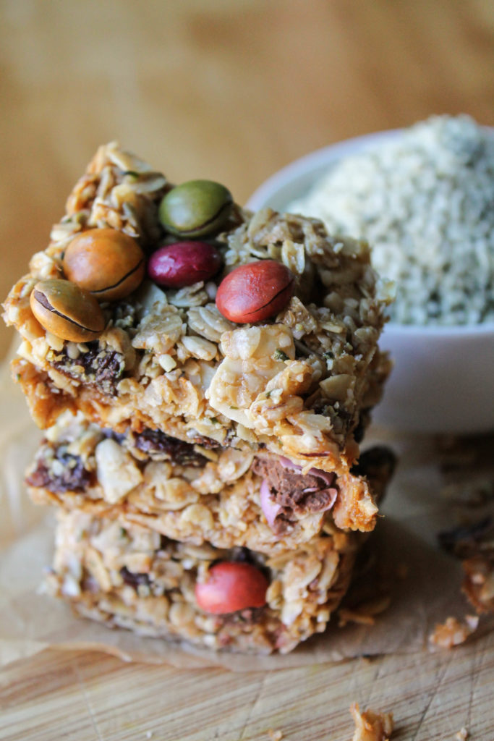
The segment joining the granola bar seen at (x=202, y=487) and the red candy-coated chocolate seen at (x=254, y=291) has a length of 0.037 meters.
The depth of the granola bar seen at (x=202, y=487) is 0.210 meters.
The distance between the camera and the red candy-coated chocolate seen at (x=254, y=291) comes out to 0.195 meters.
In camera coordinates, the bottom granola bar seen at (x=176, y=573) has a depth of 0.223 meters.
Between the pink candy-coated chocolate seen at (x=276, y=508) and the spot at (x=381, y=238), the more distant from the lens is the spot at (x=381, y=238).
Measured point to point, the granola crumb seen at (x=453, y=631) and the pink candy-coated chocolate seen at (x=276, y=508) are 0.046 meters apart.
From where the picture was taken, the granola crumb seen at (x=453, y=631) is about 0.226 meters away.
